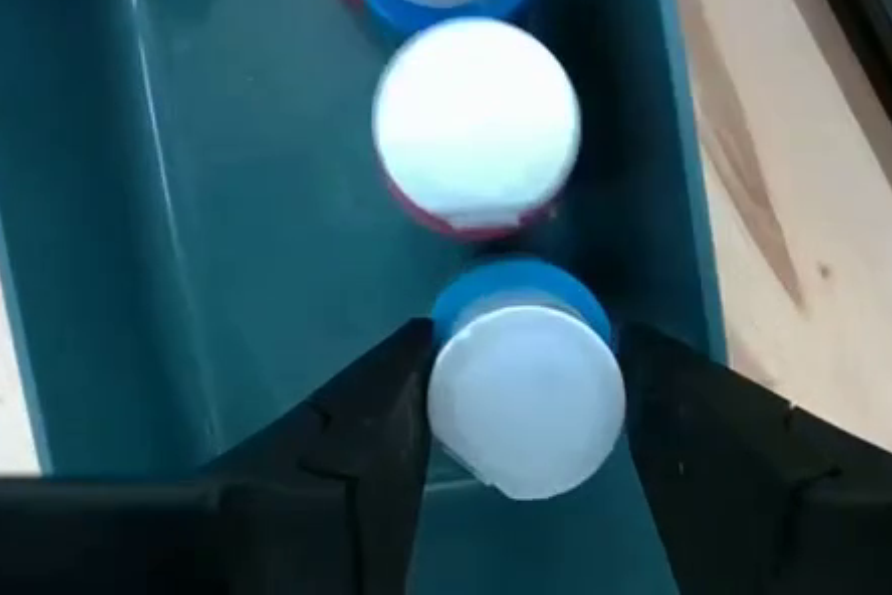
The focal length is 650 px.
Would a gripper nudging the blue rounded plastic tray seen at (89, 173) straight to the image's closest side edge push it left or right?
left
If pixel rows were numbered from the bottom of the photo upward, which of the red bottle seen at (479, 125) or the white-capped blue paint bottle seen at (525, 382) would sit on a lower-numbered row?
the white-capped blue paint bottle
